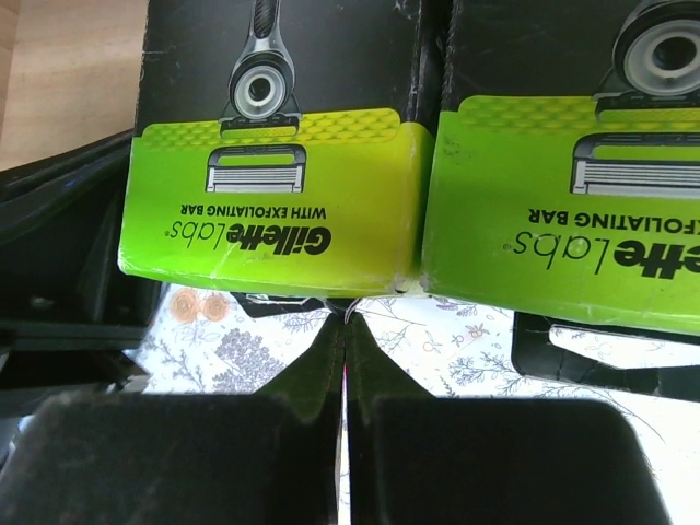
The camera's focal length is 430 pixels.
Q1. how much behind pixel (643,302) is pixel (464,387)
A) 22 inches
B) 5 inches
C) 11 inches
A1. C)

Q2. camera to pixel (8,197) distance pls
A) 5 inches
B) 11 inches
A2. A)

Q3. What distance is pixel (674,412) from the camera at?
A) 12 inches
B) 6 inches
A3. A)

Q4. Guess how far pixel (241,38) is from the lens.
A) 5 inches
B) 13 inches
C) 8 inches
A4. A)

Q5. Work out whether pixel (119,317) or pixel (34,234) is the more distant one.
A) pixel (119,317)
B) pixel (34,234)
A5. A)

